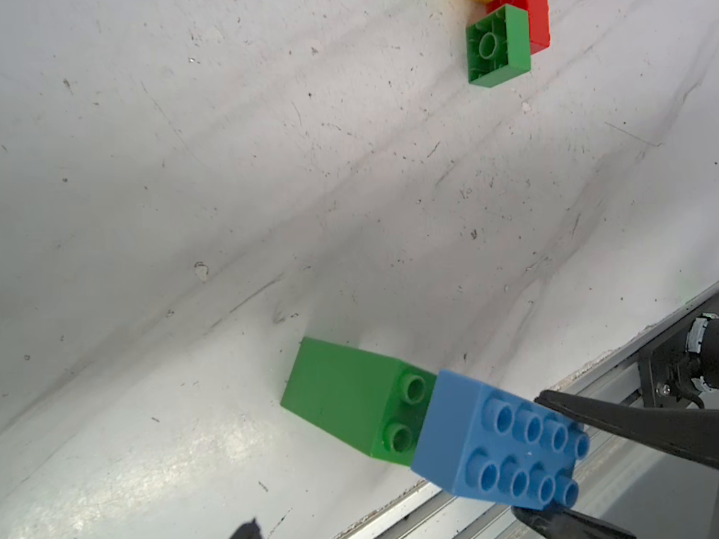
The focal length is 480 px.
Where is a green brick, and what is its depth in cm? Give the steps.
Pixel: (497, 35)
Edges: (467, 48), (530, 43)
Span in pixels = √((530 - 467)² + (48 - 43)²) = 63 px
Real span ≈ 3.7 cm
Depth = focal length · real span / span in pixels = 480 · 3.7 / 63 = 28.2 cm
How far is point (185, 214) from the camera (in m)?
0.194
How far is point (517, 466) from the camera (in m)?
0.155
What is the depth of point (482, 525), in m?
0.299
